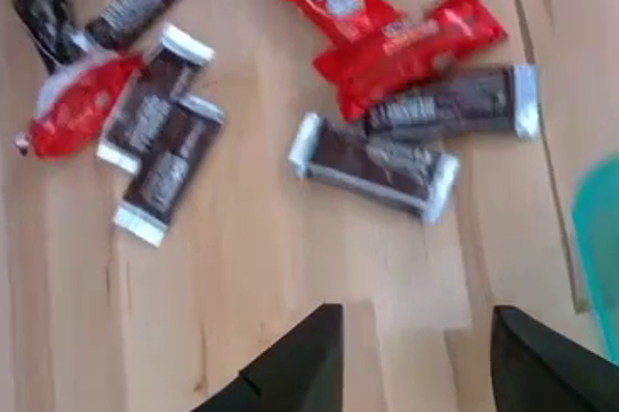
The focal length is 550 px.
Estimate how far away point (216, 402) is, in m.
0.067
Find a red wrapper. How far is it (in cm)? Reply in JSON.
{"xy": [411, 50], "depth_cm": 23.8}
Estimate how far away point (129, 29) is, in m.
0.295
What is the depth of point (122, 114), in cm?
28.1
